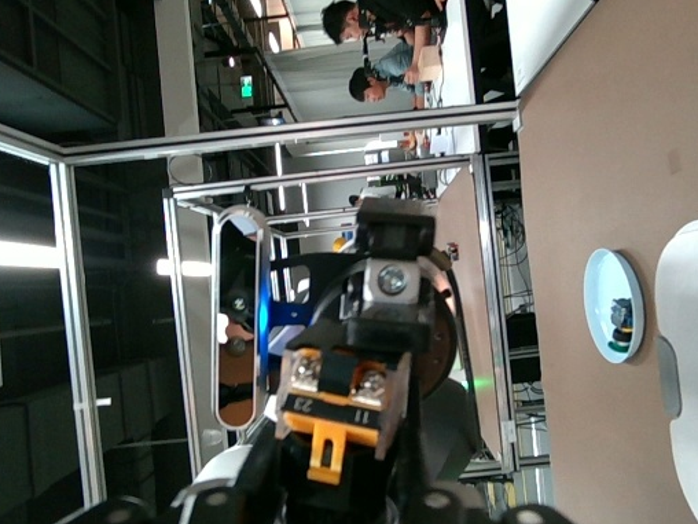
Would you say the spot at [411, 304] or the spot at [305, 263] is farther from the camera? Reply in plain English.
Measured from the camera, the farther of the spot at [411, 304] and the spot at [305, 263] is the spot at [305, 263].
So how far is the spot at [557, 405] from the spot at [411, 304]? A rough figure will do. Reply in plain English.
The distance of the spot at [557, 405] from the spot at [411, 304] is about 1.20 meters.
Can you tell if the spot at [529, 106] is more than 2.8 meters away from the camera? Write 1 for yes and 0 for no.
0
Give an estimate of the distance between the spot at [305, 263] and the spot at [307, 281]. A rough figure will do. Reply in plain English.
distance from the spot at [305, 263] to the spot at [307, 281] is roughly 0.01 meters
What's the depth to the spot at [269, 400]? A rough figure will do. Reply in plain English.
The spot at [269, 400] appears at a camera distance of 0.26 meters.
